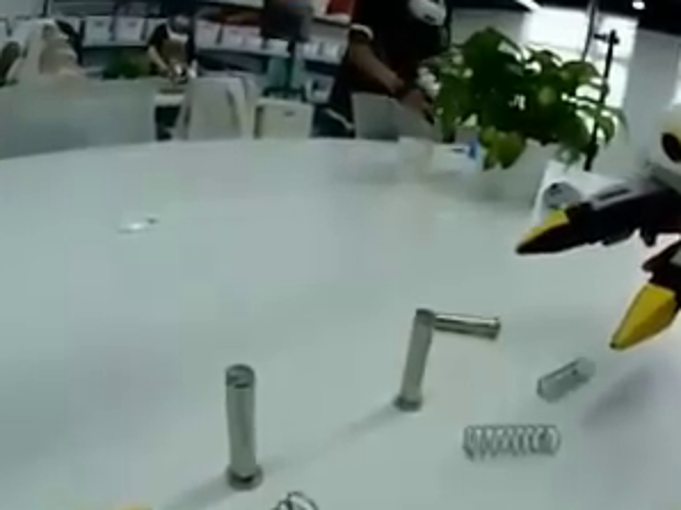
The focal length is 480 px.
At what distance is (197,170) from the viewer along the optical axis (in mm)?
810

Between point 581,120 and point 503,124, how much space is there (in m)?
0.146

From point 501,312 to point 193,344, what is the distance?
0.257 m

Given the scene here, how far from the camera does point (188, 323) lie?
0.325 m

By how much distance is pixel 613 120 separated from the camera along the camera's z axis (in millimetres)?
811

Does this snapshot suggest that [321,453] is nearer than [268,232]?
Yes

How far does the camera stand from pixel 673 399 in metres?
0.285

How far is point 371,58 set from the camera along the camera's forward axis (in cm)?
149.3

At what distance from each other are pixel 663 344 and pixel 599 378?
0.128 meters

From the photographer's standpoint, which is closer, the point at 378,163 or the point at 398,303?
the point at 398,303

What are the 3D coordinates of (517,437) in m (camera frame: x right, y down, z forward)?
(0.096, 0.101, 0.239)

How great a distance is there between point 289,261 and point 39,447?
29.4 cm

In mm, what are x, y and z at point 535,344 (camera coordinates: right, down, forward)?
(152, 69, 350)

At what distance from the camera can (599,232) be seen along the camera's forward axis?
32.7 centimetres

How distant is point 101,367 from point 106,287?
11.5 centimetres

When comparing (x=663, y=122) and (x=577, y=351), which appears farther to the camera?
(x=577, y=351)

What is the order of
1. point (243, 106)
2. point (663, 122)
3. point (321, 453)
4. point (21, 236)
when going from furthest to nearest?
point (243, 106)
point (21, 236)
point (663, 122)
point (321, 453)

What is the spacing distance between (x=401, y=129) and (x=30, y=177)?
3.540ft

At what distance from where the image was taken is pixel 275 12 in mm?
3756

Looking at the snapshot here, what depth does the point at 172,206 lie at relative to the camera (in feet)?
1.944

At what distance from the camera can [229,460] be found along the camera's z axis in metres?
0.209

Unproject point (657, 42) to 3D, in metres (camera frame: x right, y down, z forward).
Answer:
(3.077, -2.290, 3.797)

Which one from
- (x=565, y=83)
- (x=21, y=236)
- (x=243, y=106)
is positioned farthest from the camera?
(x=243, y=106)
